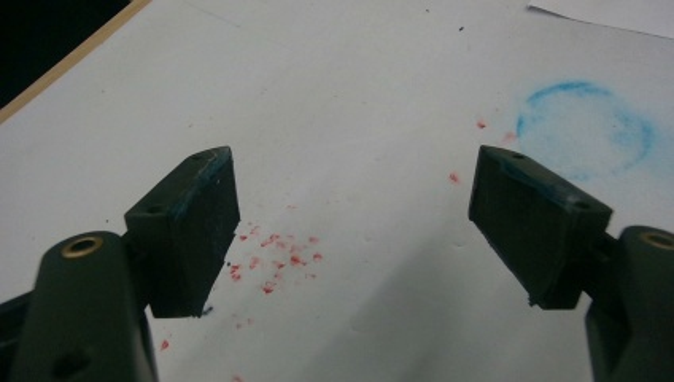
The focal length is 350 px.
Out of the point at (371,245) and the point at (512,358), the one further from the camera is the point at (371,245).
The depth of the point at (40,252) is 21.5 centimeters.
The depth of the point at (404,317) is 12.8 centimeters.
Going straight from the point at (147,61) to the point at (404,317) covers 29.1 centimeters.
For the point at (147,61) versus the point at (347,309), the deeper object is the point at (147,61).
